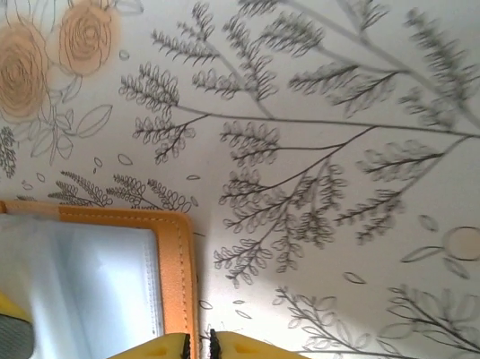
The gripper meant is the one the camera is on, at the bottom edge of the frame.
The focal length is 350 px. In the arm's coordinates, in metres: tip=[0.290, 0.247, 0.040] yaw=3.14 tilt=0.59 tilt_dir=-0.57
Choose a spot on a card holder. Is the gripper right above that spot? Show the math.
Card holder: pixel (102, 277)
Where the gripper would land: (240, 310)
Gap right in the image ≈ -0.055 m
Gap up in the image ≈ 0.006 m
Image right, in the arm's axes = (cos(yaw), sin(yaw)) = (cos(3.14), sin(3.14)) = (-1.000, 0.002)
Image up, in the arm's axes = (-sin(yaw), cos(yaw)) = (-0.002, -1.000)
Move = gap right × image right + gap up × image up = -0.055 × (-1.000, 0.002) + 0.006 × (-0.002, -1.000) = (0.055, -0.006) m
New position = tip + move = (0.290, 0.247) + (0.055, -0.006) = (0.345, 0.241) m
Length of the move = √(0.055² + (-0.006)²) = 0.055 m
Lined up (within 0.02 m)? 0.055 ≥ 0.02, so no
